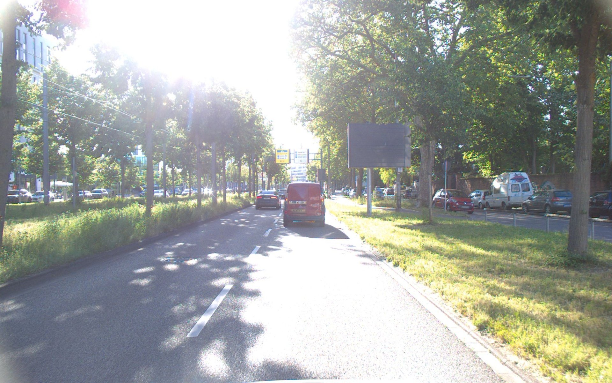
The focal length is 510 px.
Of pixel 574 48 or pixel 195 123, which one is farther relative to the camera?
pixel 195 123

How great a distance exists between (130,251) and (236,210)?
2184cm

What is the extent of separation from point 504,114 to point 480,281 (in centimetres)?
2986

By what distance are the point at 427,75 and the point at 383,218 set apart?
7.40m

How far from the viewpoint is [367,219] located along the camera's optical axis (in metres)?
23.2

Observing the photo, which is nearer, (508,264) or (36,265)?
(36,265)

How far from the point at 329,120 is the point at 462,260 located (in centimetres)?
3875

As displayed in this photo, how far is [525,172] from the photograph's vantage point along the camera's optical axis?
36803 millimetres

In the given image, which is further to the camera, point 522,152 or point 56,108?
point 522,152

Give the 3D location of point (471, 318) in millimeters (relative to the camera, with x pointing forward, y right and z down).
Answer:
(6132, 1914, 1469)

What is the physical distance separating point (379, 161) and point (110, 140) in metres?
30.5

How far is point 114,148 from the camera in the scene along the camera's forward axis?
46910 millimetres

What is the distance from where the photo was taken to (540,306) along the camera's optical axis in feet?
20.7

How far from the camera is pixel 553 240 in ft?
41.9

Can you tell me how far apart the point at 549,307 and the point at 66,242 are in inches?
358

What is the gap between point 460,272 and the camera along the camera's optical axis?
8.98 meters

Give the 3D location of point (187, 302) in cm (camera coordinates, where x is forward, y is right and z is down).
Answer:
(703, -168, 148)

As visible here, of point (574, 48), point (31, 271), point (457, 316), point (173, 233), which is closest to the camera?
point (457, 316)

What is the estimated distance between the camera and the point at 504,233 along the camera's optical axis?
1500cm

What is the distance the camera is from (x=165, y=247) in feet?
44.7

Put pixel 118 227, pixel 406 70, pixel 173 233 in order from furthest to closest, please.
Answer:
pixel 406 70, pixel 173 233, pixel 118 227

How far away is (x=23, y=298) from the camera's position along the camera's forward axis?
729 centimetres

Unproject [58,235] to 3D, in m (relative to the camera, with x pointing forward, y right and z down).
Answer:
(11.74, -5.76, 1.02)
